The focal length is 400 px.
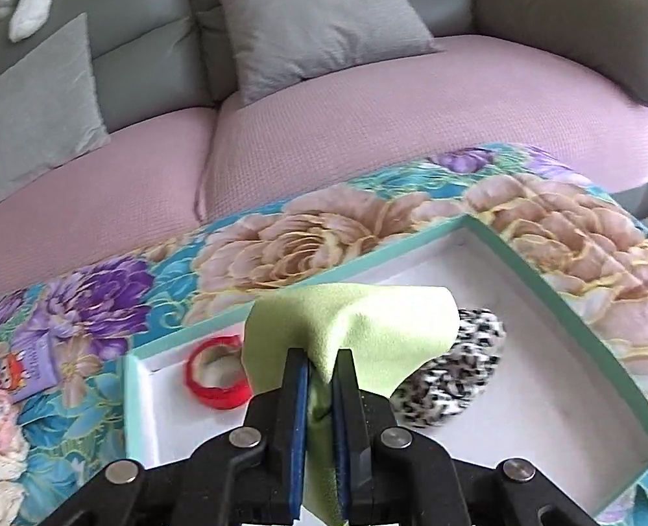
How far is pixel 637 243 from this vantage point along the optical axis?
0.263 meters

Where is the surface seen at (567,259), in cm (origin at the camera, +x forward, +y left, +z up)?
(27.2, -19.2, 0.2)

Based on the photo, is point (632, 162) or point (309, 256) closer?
point (309, 256)

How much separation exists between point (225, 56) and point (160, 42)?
0.178 metres

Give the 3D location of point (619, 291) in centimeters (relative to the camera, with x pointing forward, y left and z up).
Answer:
(23.3, -21.6, -2.2)

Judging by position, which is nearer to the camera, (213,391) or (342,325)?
(342,325)

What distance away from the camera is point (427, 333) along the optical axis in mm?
136

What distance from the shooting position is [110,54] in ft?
2.695

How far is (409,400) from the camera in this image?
0.217 metres

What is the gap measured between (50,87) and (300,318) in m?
0.972

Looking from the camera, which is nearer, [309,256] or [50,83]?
[309,256]

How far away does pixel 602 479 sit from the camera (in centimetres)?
16.0

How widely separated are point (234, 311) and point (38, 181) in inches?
28.72

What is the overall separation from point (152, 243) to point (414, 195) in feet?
1.061

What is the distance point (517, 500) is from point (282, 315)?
3.55 inches

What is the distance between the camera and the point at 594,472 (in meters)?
0.166

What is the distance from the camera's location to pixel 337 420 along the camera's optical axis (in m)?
0.088

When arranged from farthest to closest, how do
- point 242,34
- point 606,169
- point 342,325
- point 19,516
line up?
point 242,34 → point 606,169 → point 19,516 → point 342,325

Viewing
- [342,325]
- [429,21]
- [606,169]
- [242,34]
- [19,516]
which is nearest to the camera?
[342,325]

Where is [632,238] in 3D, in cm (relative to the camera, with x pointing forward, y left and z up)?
(26.9, -26.6, 1.9)

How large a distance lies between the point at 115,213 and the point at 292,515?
561mm

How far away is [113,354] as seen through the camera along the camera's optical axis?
32.0cm

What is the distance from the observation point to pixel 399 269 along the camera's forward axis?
0.311m
